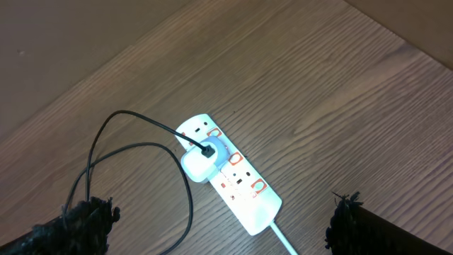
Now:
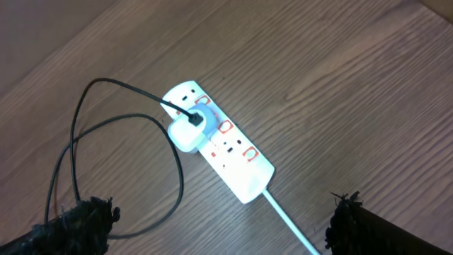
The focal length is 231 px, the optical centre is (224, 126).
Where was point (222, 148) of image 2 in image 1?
[232, 179]
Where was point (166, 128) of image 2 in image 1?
[179, 158]
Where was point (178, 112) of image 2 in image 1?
[190, 144]
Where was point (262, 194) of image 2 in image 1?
[269, 226]
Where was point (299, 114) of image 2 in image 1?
[306, 148]
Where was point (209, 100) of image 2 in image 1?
[221, 133]
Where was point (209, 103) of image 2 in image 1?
[220, 135]
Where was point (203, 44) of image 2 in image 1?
[216, 80]
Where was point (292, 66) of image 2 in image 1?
[299, 103]
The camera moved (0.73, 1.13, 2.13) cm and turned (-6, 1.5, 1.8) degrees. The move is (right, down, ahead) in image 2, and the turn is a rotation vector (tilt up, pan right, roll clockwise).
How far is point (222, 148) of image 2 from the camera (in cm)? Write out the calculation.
Match in image 1: (232, 179)
Lens distortion: small
With the camera's turn undone = (232, 179) rotated by (6, -1.5, -1.8) degrees = (227, 154)
Disparity in y = 154 - 148 = 6 px, too small to triangulate
Depth ~ 32.9 cm
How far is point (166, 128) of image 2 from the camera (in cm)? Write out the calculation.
Match in image 1: (179, 158)
Lens distortion: small
With the camera's turn undone = (179, 158) rotated by (6, -1.5, -1.8) degrees = (174, 135)
Disparity in x = 174 - 166 = 8 px, too small to triangulate
Depth ~ 38.0 cm
